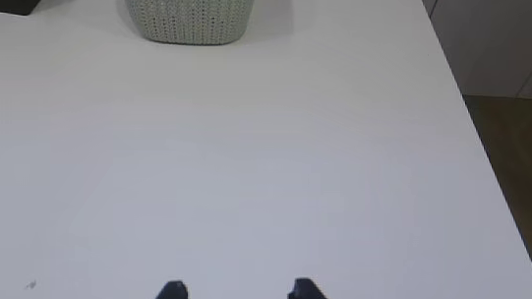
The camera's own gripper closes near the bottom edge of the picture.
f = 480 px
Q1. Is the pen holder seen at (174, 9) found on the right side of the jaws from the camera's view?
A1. no

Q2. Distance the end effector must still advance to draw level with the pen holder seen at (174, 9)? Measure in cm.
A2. 43.7 cm

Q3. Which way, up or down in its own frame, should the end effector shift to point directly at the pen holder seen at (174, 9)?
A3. up

